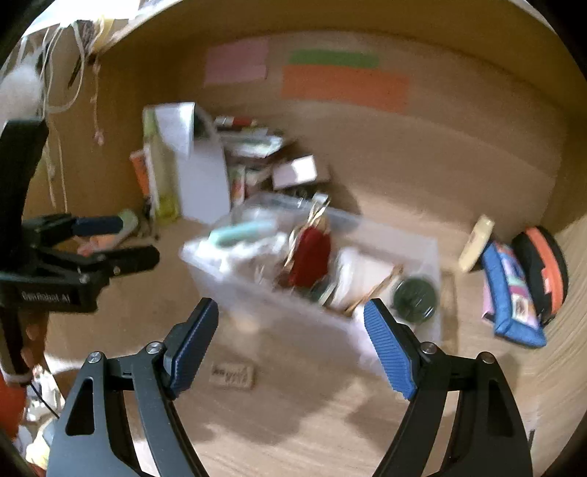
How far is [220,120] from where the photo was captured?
355mm

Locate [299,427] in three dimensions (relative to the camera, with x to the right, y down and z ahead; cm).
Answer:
(0.9, 15.7, 14.8)

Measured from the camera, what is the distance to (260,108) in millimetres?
356

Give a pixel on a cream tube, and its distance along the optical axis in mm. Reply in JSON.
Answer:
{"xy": [475, 243], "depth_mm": 271}

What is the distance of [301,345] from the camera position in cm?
21.4

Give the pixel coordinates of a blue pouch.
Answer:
[510, 301]

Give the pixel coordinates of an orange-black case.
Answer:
(543,272)

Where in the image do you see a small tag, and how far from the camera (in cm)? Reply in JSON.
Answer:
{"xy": [233, 376], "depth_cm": 17.6}

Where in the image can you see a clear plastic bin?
(278, 304)

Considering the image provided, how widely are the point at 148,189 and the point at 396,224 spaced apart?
19.16 inches

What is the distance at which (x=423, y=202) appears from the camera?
32.7cm

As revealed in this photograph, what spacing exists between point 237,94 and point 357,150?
0.247m

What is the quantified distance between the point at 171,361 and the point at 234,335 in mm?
171

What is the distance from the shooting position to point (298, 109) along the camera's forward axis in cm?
33.3

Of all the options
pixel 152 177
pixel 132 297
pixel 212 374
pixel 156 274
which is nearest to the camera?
pixel 212 374

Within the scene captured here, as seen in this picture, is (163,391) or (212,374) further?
(212,374)

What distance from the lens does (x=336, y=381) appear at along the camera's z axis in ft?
0.606

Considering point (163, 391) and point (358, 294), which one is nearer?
point (163, 391)

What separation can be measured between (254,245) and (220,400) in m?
0.149

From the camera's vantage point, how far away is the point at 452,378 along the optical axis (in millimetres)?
54

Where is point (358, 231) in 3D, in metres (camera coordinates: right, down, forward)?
(0.089, -0.017, 0.283)

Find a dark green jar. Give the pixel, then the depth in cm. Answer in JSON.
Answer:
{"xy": [416, 297], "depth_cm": 15.7}

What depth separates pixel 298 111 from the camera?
13.17 inches
